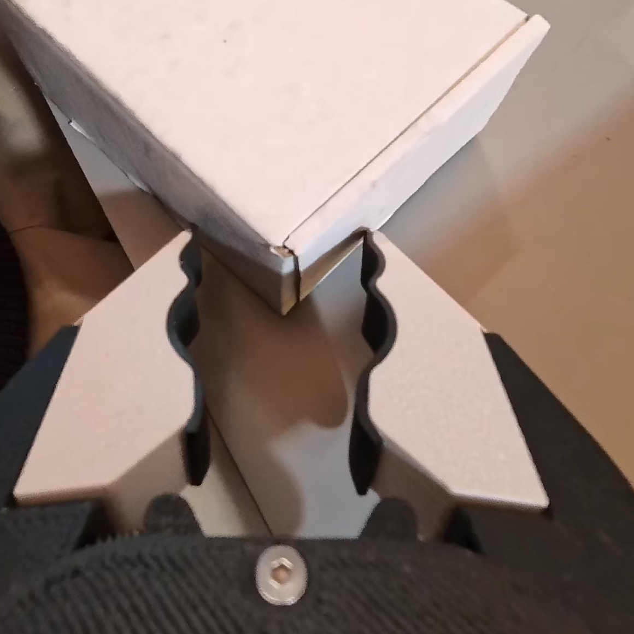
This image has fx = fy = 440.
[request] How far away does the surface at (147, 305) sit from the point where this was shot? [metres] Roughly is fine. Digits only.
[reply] 0.09
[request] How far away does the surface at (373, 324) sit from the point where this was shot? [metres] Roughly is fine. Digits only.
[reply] 0.11
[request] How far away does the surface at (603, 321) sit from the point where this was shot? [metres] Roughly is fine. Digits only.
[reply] 0.16
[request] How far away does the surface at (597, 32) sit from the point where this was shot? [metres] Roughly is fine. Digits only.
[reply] 0.19
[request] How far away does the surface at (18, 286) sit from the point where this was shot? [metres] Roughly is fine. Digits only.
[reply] 0.22
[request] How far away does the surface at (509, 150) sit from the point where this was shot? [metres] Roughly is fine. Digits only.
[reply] 0.18
